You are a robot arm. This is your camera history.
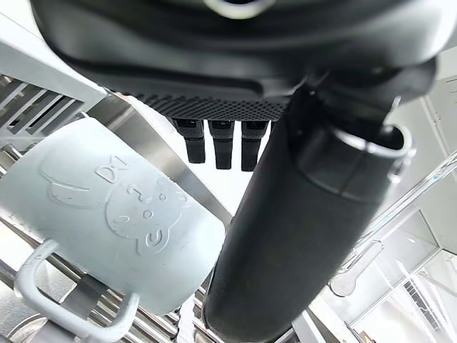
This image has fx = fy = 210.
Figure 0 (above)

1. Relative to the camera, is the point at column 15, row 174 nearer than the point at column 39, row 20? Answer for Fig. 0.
Nope
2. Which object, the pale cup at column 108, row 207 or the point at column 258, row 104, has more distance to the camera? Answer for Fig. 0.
The pale cup at column 108, row 207
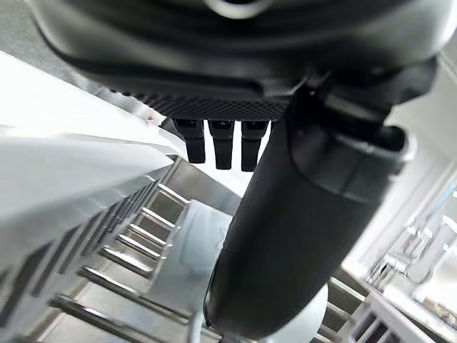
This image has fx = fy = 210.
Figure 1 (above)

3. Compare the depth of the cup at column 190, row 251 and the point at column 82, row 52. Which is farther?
The cup at column 190, row 251
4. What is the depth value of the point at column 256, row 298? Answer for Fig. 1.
2.5 inches
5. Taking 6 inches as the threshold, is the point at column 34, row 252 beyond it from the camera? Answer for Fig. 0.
Nope
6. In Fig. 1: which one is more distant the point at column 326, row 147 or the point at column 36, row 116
The point at column 36, row 116
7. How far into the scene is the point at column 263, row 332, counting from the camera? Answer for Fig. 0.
2.9 inches
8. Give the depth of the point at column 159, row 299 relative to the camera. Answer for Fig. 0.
4.8 inches
